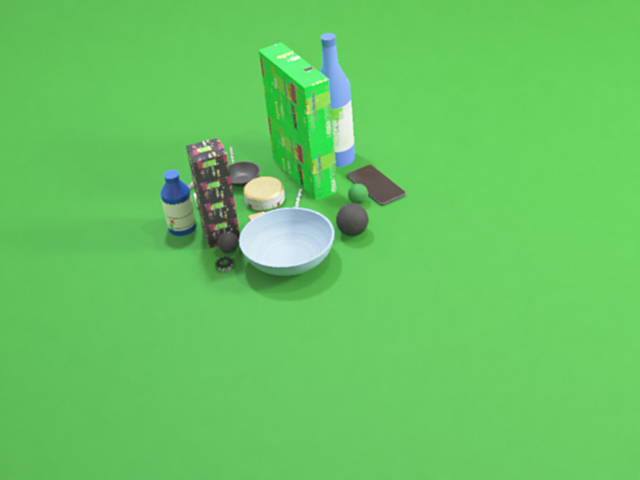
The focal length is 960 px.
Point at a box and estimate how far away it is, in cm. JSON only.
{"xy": [299, 120], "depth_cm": 196.5}
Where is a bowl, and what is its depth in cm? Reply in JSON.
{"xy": [243, 173], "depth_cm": 214.5}
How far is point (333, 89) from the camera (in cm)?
202.7
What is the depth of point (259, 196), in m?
2.020
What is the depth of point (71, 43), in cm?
274.4
